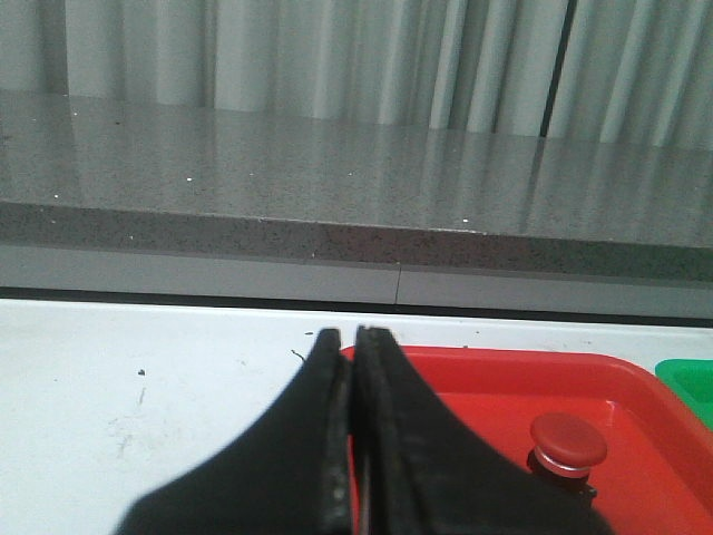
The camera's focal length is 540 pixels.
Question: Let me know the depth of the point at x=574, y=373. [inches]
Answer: The point at x=574, y=373 appears at a camera distance of 17.6 in.

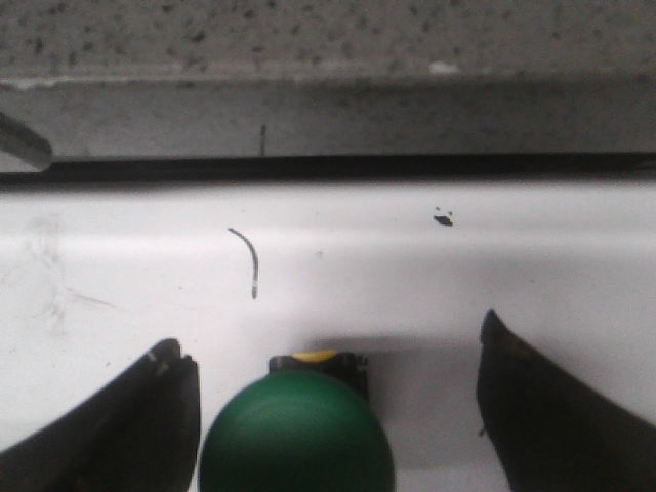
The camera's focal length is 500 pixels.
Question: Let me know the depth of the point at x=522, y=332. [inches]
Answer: The point at x=522, y=332 appears at a camera distance of 6.9 in.

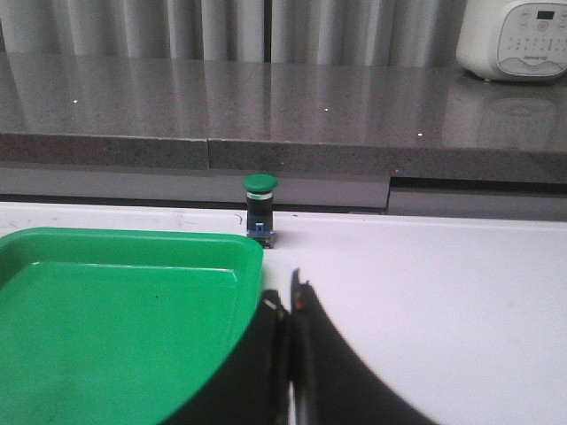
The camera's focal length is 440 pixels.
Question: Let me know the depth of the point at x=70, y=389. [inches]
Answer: The point at x=70, y=389 appears at a camera distance of 12.0 in.

